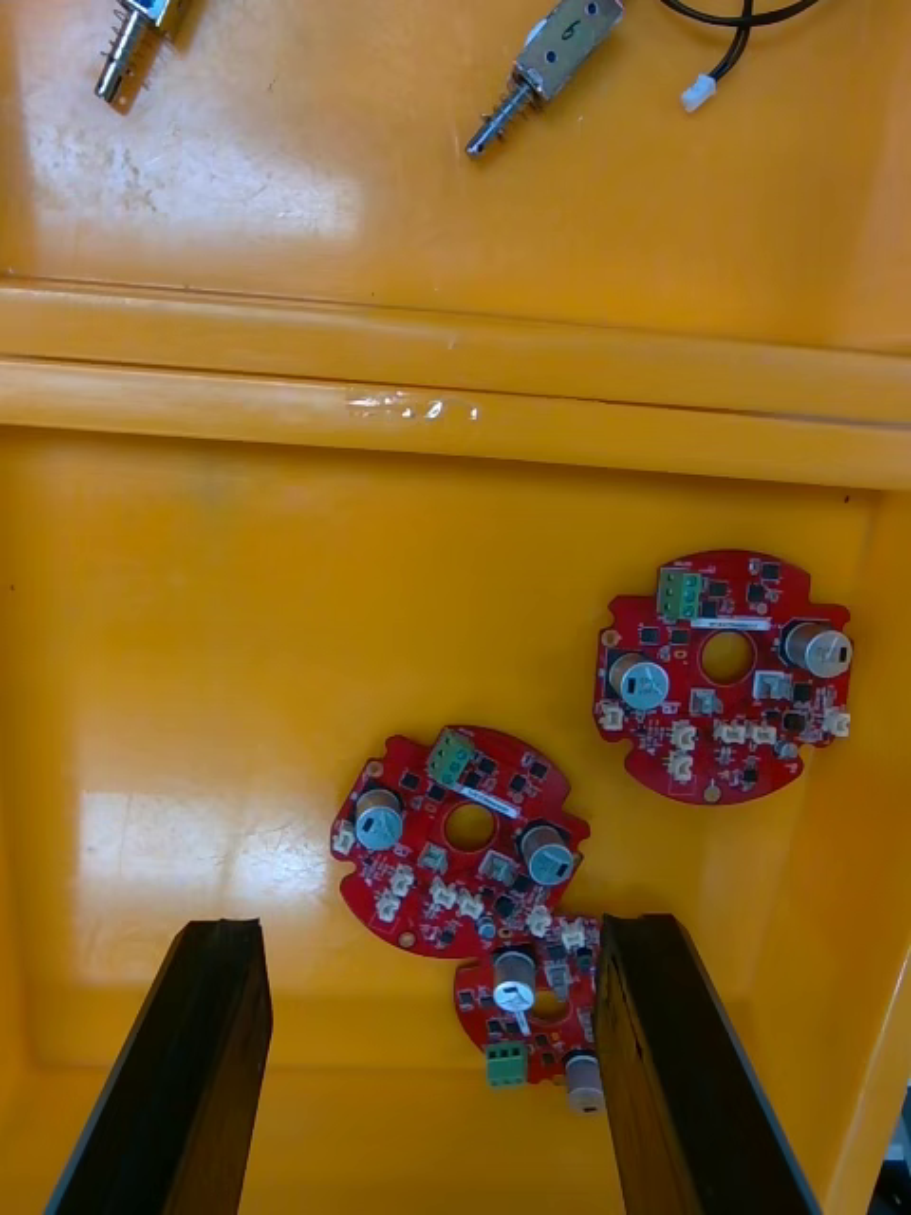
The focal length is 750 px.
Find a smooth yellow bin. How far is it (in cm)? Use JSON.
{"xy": [279, 424], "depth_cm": 17.5}
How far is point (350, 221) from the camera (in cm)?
22.1
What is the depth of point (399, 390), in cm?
17.4
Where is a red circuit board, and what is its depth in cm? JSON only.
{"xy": [763, 597], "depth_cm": 25.7}
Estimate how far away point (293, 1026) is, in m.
0.311
